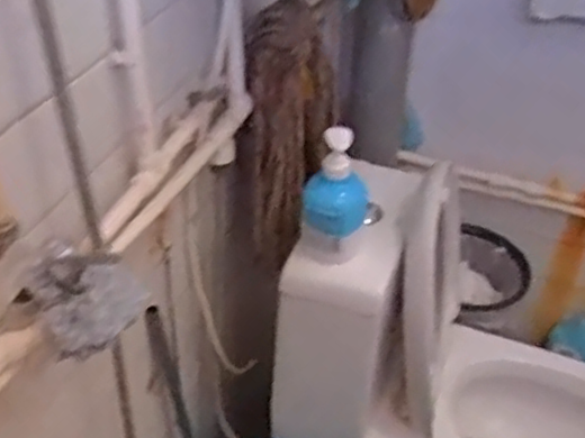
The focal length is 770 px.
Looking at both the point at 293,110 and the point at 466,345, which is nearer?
the point at 293,110

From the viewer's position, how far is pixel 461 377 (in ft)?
4.95

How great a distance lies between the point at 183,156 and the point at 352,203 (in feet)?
0.79

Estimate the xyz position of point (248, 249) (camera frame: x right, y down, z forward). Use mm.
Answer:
(-71, 50, 1229)

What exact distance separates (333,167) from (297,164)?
153 mm

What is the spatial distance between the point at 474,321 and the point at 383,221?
1.448ft

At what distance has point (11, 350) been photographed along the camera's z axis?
65.6cm

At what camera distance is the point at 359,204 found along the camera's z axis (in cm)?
108.3

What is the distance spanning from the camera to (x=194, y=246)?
1.15 meters

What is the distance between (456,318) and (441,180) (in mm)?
347

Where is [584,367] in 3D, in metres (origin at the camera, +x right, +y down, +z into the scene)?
(0.538, 0.275, 1.409)

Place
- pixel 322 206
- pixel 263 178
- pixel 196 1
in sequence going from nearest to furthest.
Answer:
pixel 196 1, pixel 322 206, pixel 263 178

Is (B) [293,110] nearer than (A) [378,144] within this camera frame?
Yes

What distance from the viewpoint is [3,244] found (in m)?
0.65

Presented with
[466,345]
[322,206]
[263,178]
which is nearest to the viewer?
[322,206]

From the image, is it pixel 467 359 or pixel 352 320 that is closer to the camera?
pixel 352 320

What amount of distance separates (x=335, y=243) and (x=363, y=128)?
0.47 m

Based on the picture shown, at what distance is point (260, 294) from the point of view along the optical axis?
50.44 inches

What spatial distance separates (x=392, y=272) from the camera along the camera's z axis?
116.2 cm

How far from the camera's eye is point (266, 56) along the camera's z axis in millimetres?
1076

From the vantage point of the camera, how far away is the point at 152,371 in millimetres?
1108

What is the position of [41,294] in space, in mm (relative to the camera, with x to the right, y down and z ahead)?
(-211, 64, 640)

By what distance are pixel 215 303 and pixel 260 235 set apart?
13.4 centimetres
